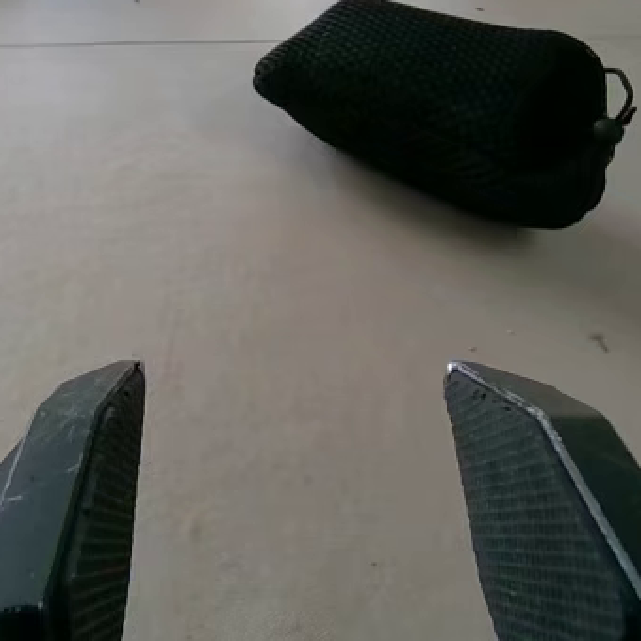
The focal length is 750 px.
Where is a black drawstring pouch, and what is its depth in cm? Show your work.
Position in the image: (481, 114)
Endpoints: (296, 35), (609, 159)
Span in pixels = √((609 - 296)² + (159 - 35)²) = 337 px
Actual span ≈ 11.5 cm
Depth = focal length · actual span / span in pixels = 750 · 11.5 / 337 = 25.6 cm
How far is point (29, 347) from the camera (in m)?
0.178
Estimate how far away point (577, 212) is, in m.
0.250
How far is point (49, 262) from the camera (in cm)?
20.1
